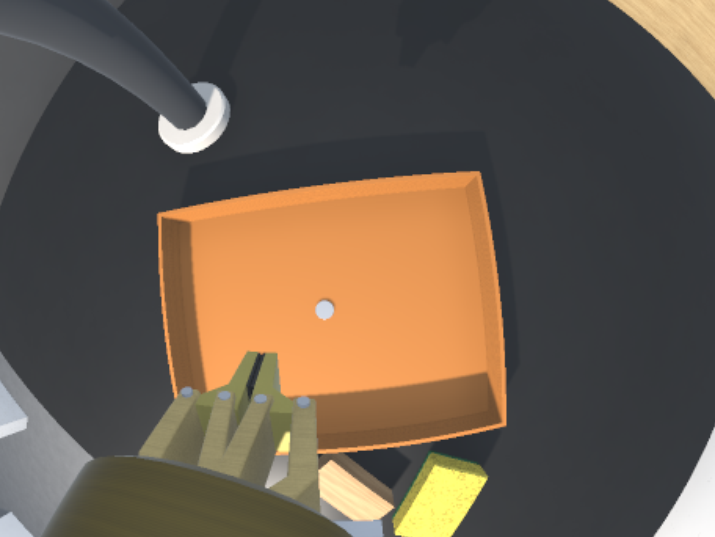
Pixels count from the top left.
lens-to-sponge at (438, 498) distance: 278 mm.
point (279, 187) camera range: 336 mm.
distance camera to the tray at (380, 286): 326 mm.
distance between the sponge at (438, 498) and the block at (353, 489): 88 mm.
the block at (353, 489) z-depth: 280 mm.
